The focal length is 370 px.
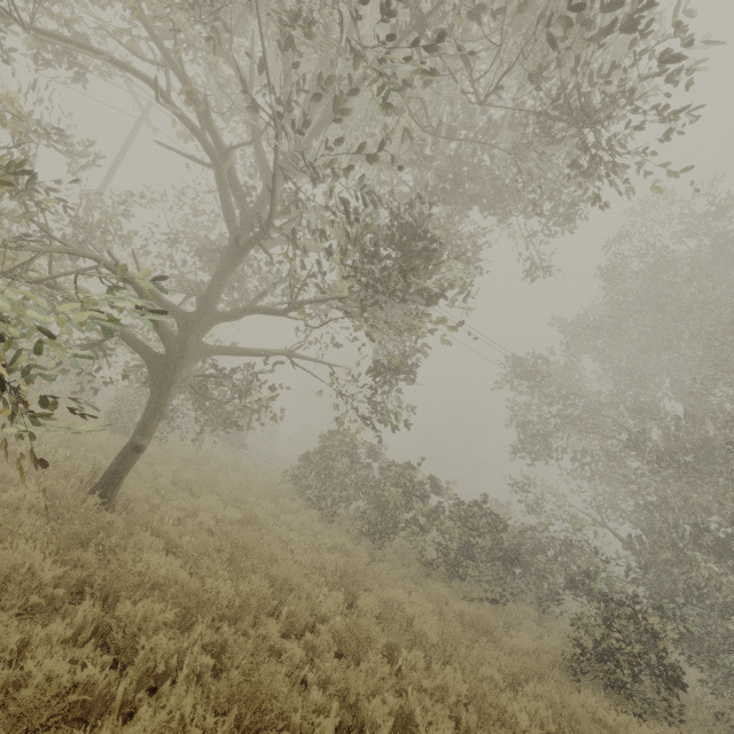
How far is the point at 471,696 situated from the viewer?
18.1ft

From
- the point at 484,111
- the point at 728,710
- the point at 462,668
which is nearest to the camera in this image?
the point at 462,668

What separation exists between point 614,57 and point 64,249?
39.8 feet

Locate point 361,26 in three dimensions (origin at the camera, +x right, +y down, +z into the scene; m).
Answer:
(-0.13, -8.42, 9.09)

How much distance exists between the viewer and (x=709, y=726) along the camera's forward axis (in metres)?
8.12

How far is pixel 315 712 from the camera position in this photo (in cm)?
421

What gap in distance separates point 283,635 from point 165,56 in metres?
9.69

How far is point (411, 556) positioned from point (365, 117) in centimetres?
1296

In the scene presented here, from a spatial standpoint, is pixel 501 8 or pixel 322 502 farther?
pixel 322 502

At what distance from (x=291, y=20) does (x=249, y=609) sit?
7.69 meters

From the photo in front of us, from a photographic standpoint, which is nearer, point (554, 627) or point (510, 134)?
point (510, 134)

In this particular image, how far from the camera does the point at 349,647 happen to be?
5.59m

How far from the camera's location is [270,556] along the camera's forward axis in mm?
7176

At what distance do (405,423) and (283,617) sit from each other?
4.68m

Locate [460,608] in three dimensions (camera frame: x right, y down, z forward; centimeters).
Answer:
(227, 585, 890)

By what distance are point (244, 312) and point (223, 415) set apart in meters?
4.59

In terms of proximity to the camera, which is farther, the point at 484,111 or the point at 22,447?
the point at 484,111

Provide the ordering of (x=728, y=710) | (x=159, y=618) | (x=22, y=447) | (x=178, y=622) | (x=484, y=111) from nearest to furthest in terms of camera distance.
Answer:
(x=159, y=618), (x=178, y=622), (x=22, y=447), (x=484, y=111), (x=728, y=710)

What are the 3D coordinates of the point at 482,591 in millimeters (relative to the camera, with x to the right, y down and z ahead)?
(3769, 7331, 12000)

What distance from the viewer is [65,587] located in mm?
4336

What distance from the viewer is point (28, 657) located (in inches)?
124

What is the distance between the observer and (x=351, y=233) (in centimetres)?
589
